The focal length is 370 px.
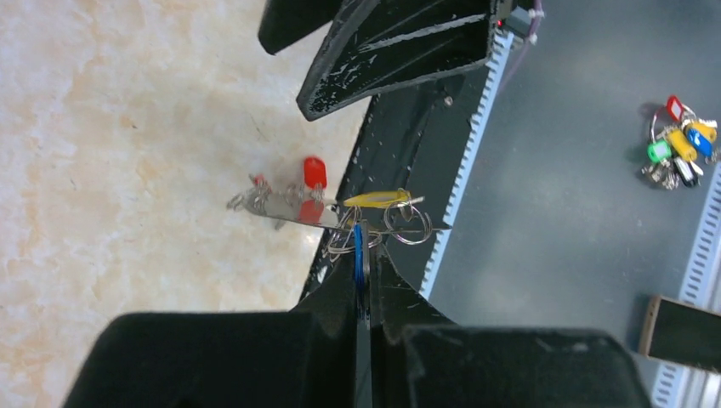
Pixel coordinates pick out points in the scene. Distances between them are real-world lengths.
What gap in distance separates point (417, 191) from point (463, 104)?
0.365 ft

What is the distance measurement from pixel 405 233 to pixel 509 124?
177 millimetres

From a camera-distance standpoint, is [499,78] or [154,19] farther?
[499,78]

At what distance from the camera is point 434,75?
15.4cm

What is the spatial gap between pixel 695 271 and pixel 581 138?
250 millimetres

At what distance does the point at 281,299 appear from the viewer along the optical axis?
372mm

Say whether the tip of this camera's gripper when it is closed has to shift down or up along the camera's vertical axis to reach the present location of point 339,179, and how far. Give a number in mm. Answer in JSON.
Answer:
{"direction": "up", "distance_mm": 45}

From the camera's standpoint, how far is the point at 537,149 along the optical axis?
433mm

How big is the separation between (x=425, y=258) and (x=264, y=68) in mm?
259

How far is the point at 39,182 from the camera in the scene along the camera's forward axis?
1.059 feet

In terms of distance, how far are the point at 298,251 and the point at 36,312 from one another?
0.235 meters

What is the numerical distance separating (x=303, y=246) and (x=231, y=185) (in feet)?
0.305

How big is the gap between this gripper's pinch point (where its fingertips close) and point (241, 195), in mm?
247

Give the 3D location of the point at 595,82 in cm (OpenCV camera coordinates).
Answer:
(28.4, -15.1, 45.1)

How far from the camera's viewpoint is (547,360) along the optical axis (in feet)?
0.103

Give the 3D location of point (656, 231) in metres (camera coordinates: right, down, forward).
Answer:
(0.377, 0.036, 0.472)

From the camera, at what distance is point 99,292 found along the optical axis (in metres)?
0.334

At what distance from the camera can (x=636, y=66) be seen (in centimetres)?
46.4

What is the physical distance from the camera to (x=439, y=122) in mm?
403

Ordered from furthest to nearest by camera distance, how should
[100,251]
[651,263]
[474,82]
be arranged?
[651,263]
[474,82]
[100,251]

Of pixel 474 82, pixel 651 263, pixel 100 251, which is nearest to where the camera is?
pixel 100 251

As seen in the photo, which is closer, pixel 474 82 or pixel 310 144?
pixel 310 144

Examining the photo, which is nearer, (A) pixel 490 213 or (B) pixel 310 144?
(B) pixel 310 144

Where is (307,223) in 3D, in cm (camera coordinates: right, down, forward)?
(-5.9, 2.0, 37.0)

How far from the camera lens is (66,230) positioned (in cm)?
32.8

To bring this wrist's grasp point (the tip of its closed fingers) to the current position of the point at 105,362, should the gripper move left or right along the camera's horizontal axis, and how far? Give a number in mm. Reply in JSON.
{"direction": "left", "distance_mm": 22}

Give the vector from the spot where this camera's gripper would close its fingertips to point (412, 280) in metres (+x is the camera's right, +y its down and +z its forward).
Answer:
(0.050, 0.063, 0.248)
